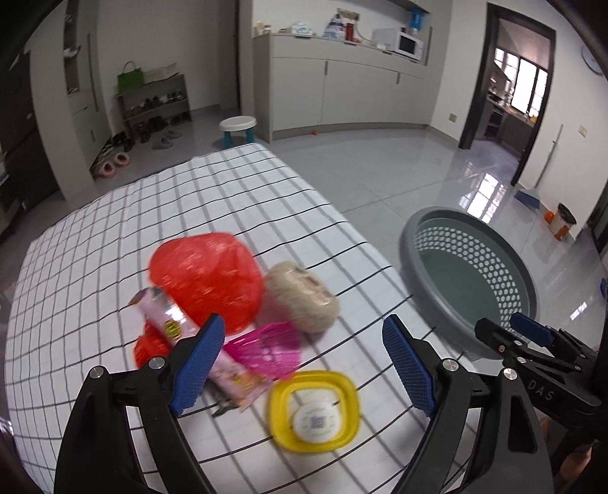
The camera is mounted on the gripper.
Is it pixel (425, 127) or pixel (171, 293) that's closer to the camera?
Pixel (171, 293) is nearer the lens.
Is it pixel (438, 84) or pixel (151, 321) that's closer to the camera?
Pixel (151, 321) is nearer the lens.
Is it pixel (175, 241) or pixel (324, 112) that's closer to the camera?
Pixel (175, 241) is nearer the lens.
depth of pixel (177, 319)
Its depth is about 14.7cm.
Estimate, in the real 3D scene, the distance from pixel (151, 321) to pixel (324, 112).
Somewhere around 185.5cm.
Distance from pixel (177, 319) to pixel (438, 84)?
Just about 302.6cm.
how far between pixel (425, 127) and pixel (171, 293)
Roughly 302.8cm in a straight line.
